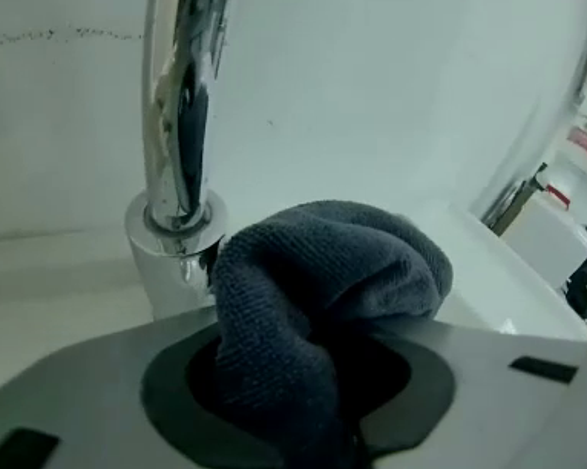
Say the depth of the surface at (131,314). 6.4 inches
depth from camera for the surface at (98,169) 4.5 inches
How far off is the surface at (396,351) from whoever took this picture? 2.8 inches
